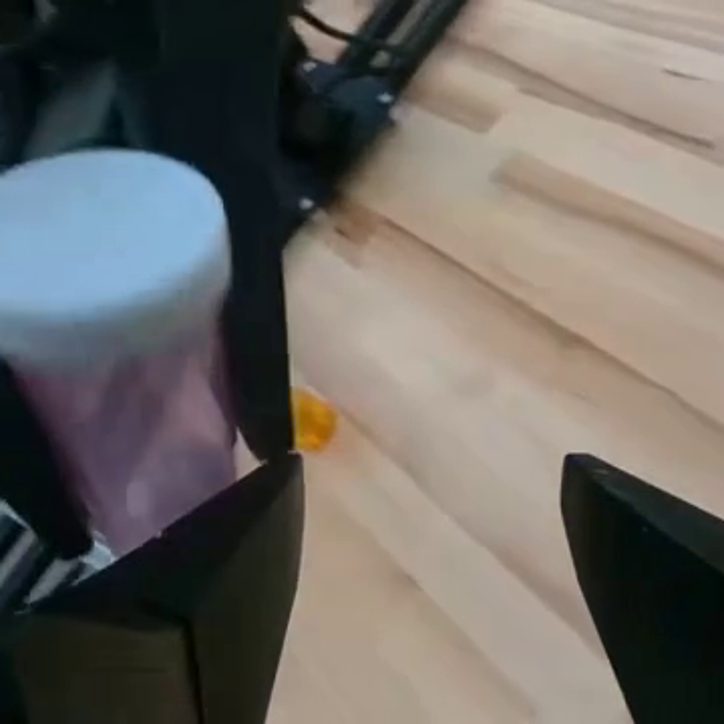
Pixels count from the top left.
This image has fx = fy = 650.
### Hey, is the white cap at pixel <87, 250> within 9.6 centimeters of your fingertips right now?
Yes

